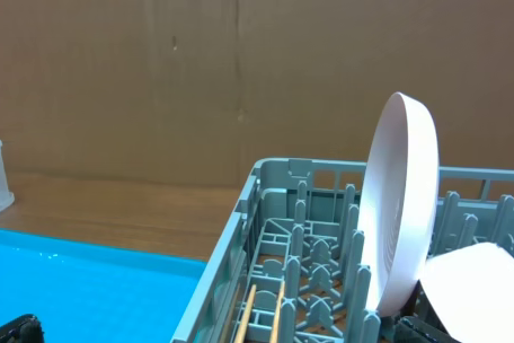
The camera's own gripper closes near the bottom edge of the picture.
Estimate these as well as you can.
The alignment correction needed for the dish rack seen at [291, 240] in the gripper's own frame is 3.4 inches to the right and 5.9 inches down.
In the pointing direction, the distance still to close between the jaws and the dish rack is 12.0 inches.
